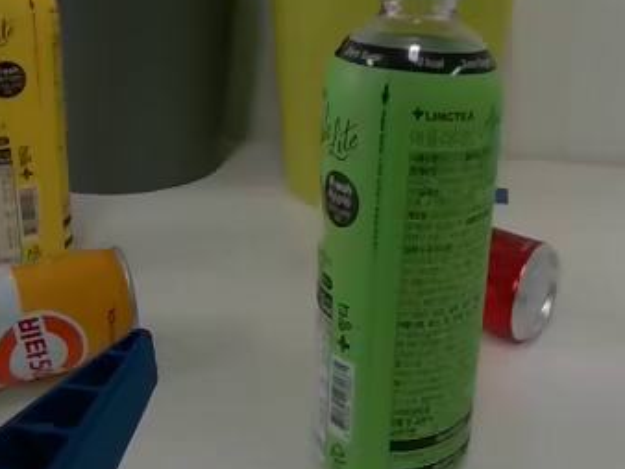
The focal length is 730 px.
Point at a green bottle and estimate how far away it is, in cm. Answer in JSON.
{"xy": [405, 252], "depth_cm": 23.8}
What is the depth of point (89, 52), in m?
0.50
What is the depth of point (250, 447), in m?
0.29
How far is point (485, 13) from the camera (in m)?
0.51
